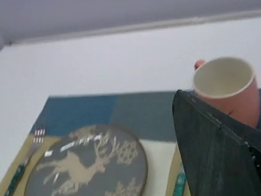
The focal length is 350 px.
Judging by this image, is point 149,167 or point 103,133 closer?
point 149,167

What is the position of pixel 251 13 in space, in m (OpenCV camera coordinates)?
(0.246, -0.174, 0.741)

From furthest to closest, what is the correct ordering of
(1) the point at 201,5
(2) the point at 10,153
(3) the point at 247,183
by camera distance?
(1) the point at 201,5, (2) the point at 10,153, (3) the point at 247,183

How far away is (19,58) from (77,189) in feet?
1.739

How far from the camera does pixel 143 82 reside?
2.325ft

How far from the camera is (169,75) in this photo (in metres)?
0.697

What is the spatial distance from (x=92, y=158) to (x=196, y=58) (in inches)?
11.09

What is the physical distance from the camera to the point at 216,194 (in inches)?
4.34

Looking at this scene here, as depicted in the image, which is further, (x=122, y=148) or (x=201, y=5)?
(x=201, y=5)

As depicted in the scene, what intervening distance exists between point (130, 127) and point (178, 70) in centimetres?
15.6

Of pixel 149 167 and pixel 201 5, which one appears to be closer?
pixel 149 167

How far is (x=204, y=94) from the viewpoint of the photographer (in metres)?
0.484

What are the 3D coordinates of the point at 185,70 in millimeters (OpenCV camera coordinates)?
(103, -53, 689)

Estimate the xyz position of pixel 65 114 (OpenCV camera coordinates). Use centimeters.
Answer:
(-13.4, 3.3, 72.1)

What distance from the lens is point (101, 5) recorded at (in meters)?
0.871

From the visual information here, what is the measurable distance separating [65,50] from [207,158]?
83.3cm

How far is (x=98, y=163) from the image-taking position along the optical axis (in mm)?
593

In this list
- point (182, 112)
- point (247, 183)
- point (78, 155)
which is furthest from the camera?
point (78, 155)

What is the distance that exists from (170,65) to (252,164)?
63.6 centimetres

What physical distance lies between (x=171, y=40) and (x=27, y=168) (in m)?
0.399

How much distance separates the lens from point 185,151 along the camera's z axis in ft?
0.462

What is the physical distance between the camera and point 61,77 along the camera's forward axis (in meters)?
0.828

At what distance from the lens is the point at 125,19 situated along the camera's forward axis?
0.883 meters
